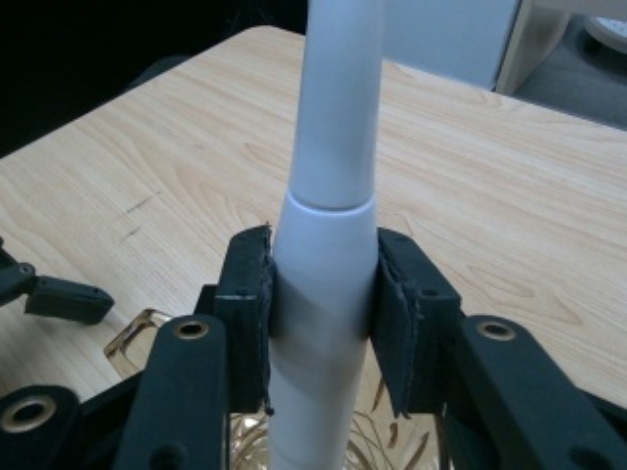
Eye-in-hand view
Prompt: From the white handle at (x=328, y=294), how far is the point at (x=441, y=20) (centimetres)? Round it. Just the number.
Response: 141

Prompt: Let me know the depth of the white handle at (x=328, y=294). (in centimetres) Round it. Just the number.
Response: 9

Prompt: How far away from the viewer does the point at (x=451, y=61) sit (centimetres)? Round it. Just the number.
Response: 135

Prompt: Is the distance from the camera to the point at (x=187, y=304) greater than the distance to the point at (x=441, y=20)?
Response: no

